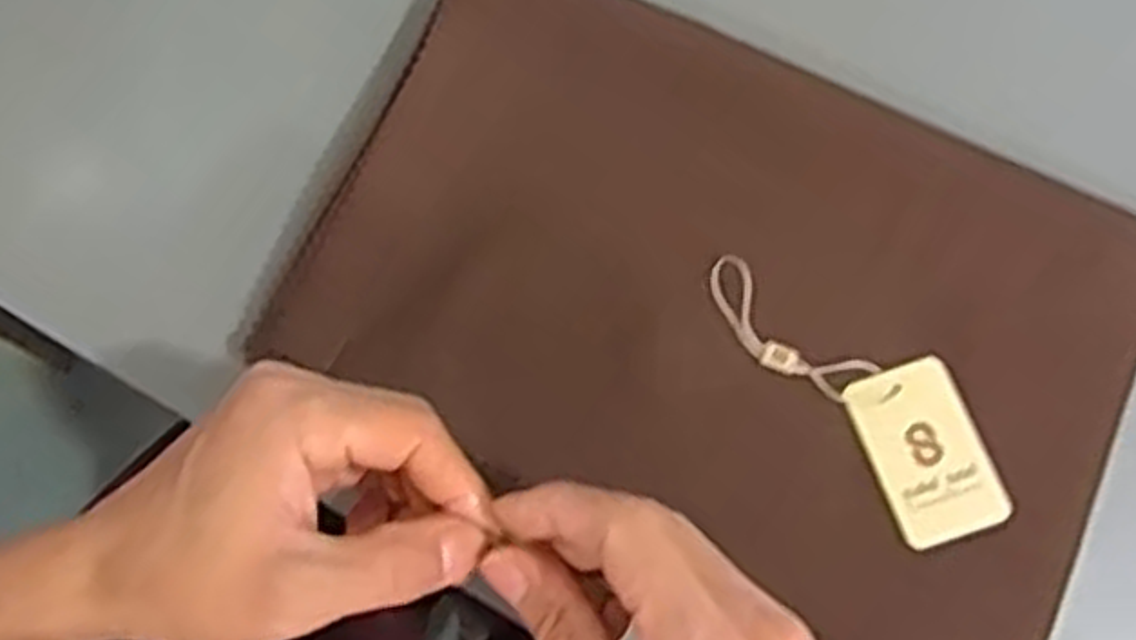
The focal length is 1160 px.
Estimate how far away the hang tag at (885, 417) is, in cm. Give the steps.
Edges: (734, 254), (970, 538)
Real size ≈ 14.4 cm
Size in the image = √((970 − 734)² + (538 − 254)²) = 369 px
Depth = focal length × real size / size in the image = 1160 × 14.4 / 369 = 45.3 cm
